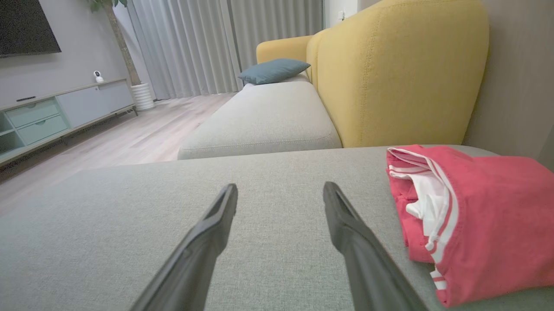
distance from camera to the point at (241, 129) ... 73 centimeters.
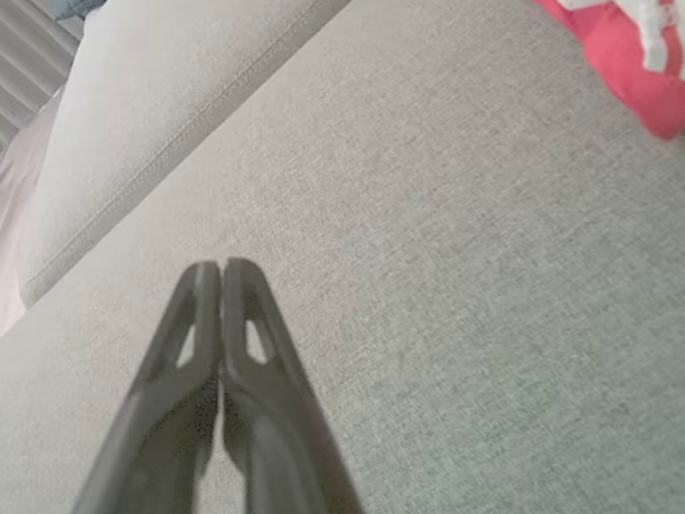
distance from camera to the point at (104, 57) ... 99 centimeters.
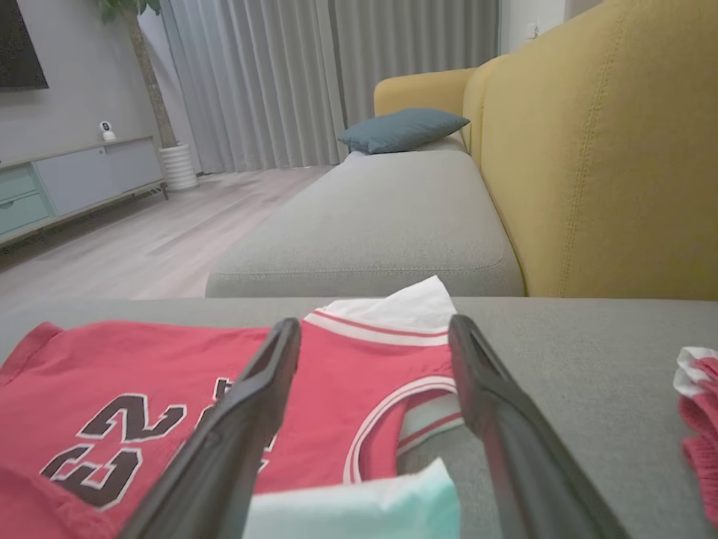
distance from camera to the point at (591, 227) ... 45 centimeters.
